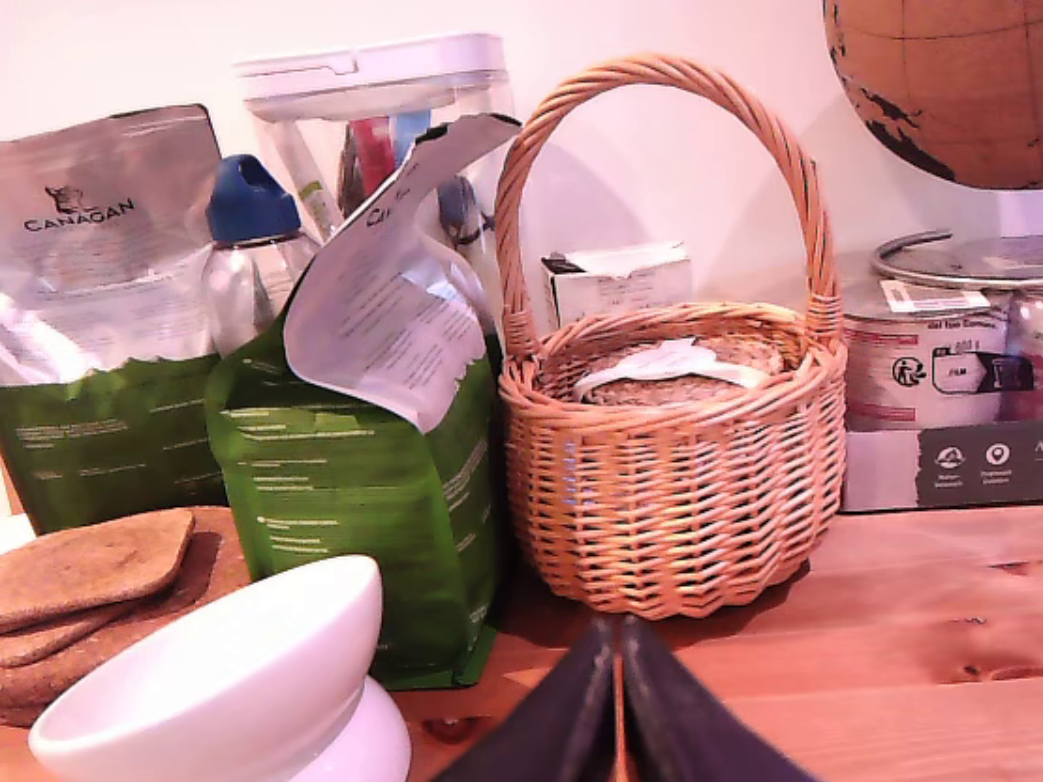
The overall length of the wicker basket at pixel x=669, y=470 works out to 10 inches.
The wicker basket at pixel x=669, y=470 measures 7 inches across.
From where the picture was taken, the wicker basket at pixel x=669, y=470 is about 15 inches away.
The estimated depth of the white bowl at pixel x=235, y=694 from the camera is 11 inches.
